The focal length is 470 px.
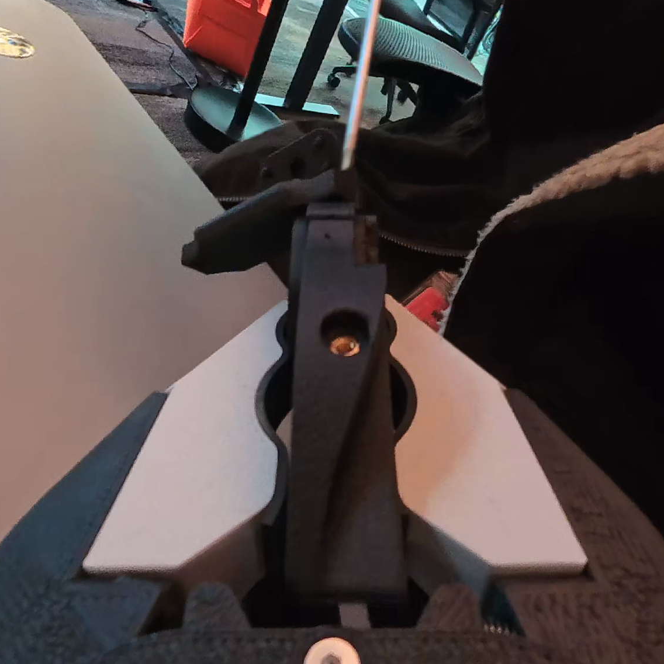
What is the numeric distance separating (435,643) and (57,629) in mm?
45

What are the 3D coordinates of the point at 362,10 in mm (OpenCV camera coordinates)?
(201, -2097, 3121)

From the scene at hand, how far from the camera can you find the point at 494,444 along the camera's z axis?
81 millimetres

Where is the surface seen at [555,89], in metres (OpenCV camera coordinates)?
(0.147, -0.159, 0.309)

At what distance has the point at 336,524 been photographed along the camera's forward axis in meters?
0.067

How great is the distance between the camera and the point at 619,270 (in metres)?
0.265

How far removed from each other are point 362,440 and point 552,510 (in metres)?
0.030

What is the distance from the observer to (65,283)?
211 millimetres

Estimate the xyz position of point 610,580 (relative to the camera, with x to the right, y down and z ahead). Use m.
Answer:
(0.037, 0.033, 0.061)

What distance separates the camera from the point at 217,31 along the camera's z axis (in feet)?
6.575

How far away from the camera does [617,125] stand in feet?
0.958

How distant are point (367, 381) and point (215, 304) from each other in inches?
7.04

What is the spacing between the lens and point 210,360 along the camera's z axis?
103 millimetres

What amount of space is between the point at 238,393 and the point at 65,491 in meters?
0.033

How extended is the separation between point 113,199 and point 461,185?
0.801 ft

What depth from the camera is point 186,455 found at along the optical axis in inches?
3.14

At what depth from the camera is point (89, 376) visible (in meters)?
0.188
